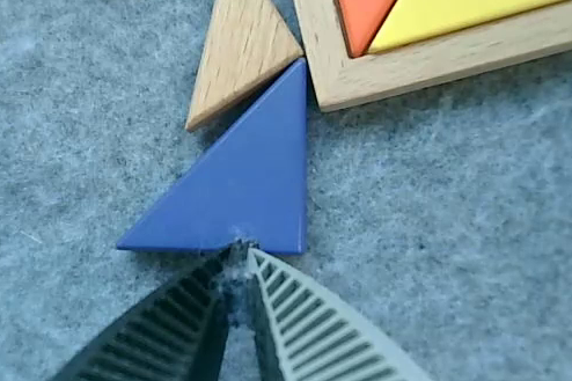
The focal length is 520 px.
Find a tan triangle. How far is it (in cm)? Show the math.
Position in the image: (250, 44)
Opposite edges: (207, 35), (297, 56)
Size in the image = √((297 - 207)² + (56 - 35)²) = 92 px
Actual size ≈ 2.3 cm
Distance = focal length × actual size / size in the image = 520 × 2.3 / 92 = 13.0 cm
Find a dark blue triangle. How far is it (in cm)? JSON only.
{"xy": [243, 192], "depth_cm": 12.2}
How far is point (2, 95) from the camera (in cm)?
14.3
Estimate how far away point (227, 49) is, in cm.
12.5
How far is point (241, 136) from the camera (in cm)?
12.3
